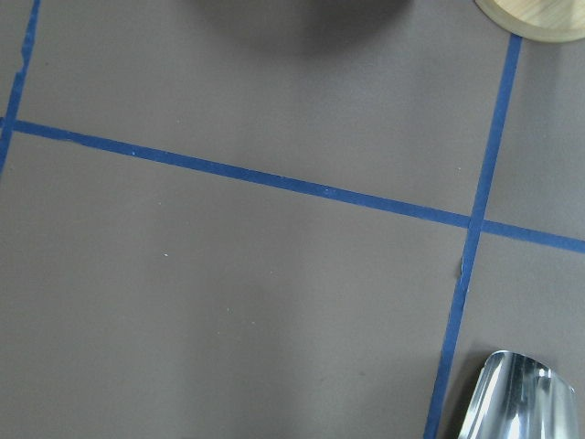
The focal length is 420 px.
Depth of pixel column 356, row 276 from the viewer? 341 mm
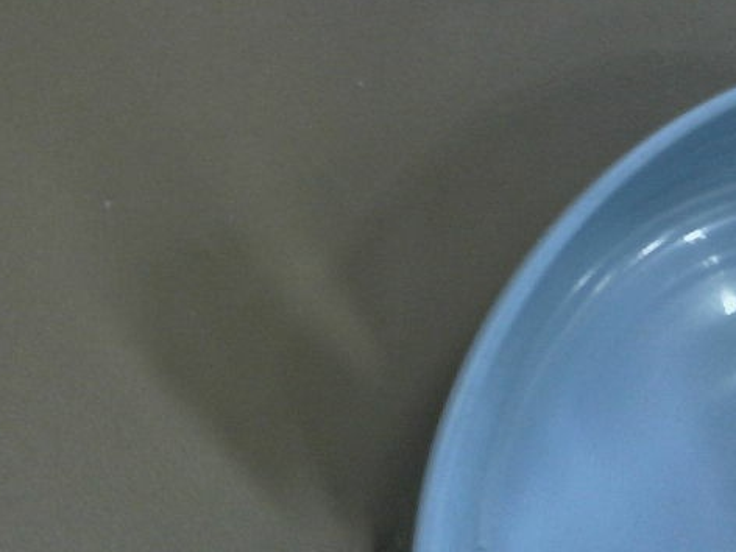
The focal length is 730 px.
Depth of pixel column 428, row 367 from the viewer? 151 mm
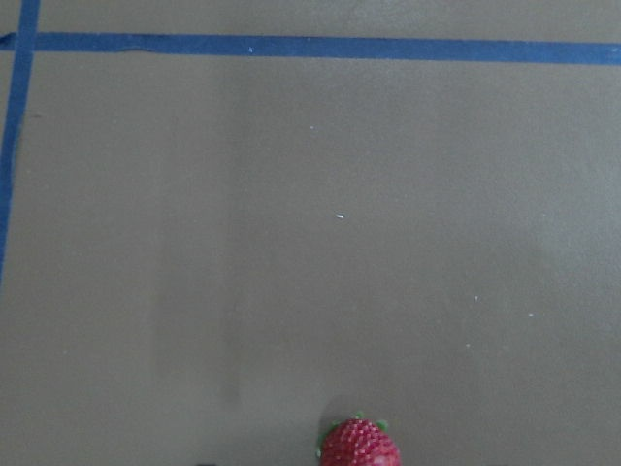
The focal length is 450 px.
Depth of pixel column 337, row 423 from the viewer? 191 mm
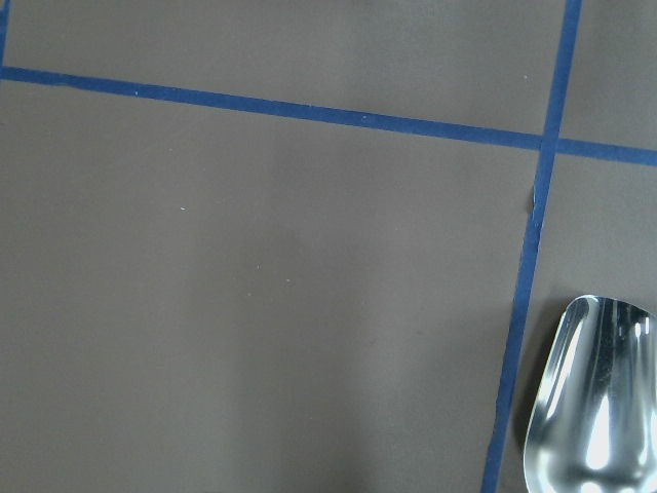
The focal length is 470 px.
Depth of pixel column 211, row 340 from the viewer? 336 mm
